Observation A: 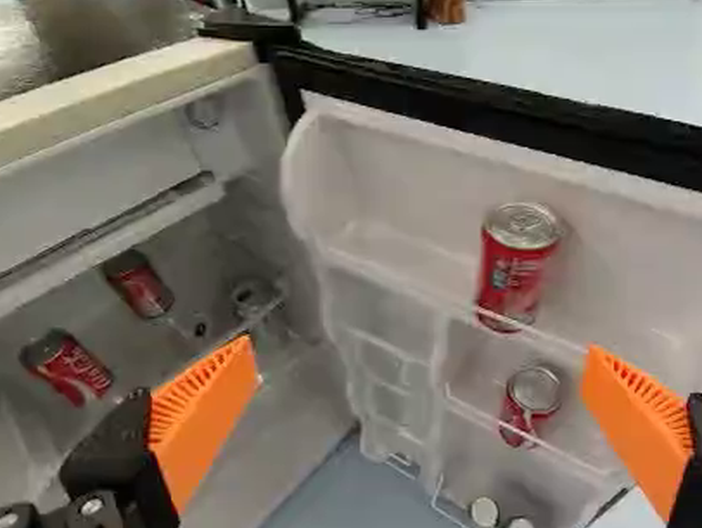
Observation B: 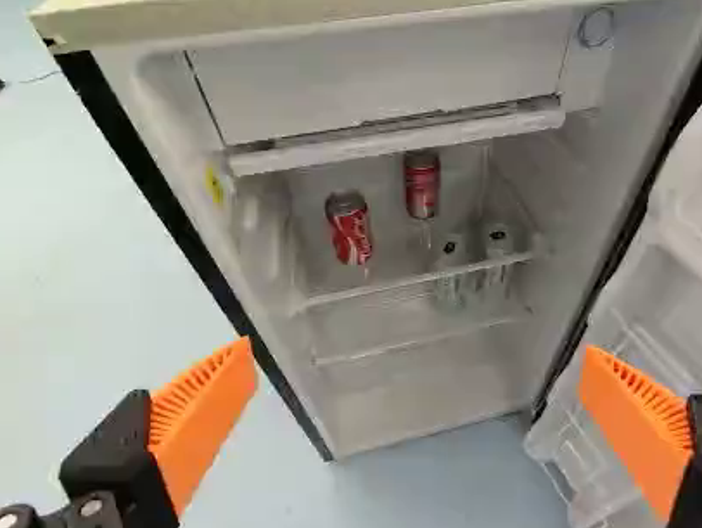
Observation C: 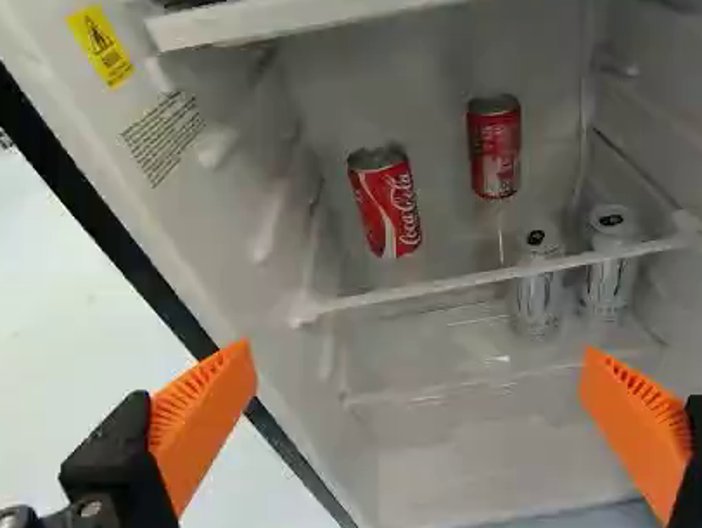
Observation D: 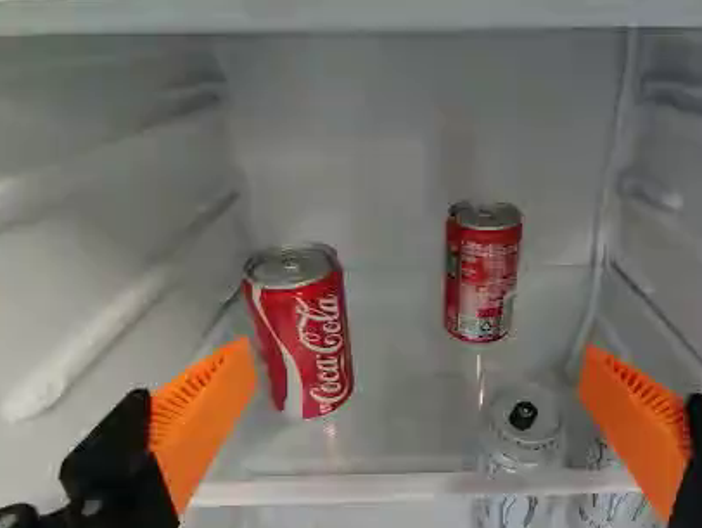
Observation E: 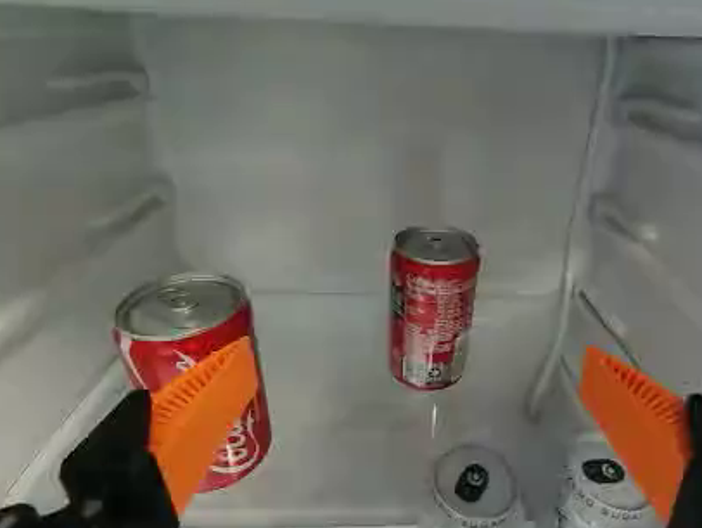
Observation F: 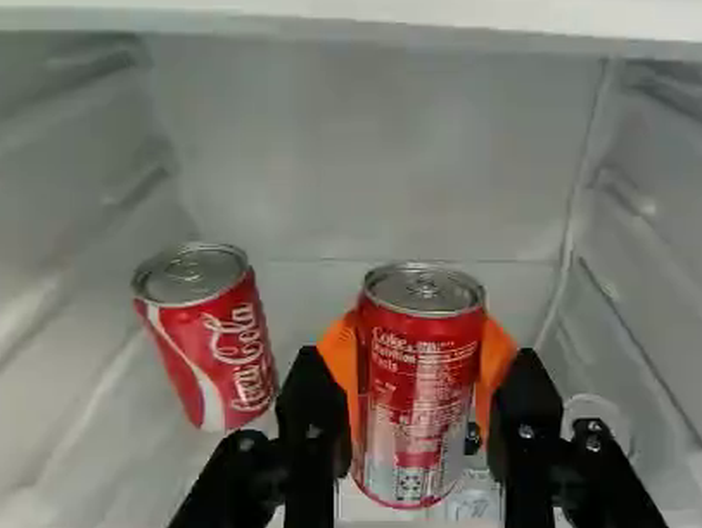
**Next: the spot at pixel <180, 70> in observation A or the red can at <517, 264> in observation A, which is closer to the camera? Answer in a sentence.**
The red can at <517, 264> in observation A is the nearer one.

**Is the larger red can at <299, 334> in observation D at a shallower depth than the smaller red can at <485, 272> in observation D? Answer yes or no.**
yes

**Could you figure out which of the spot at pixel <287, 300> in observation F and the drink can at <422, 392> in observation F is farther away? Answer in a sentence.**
That would be the spot at pixel <287, 300> in observation F.

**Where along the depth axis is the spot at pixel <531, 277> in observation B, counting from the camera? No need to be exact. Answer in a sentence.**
The spot at pixel <531, 277> in observation B sits about 67 cm away.

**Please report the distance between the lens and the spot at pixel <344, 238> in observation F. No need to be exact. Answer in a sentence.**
The spot at pixel <344, 238> in observation F sits about 41 cm away.

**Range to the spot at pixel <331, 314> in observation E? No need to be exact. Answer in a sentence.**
The depth is 42 cm.

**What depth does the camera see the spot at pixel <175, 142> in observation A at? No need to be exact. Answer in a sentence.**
The spot at pixel <175, 142> in observation A sits about 47 cm away.

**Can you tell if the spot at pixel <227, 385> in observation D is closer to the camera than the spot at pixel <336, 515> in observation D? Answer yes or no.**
yes

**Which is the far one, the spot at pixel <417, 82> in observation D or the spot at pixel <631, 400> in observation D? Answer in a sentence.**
I think the spot at pixel <417, 82> in observation D.

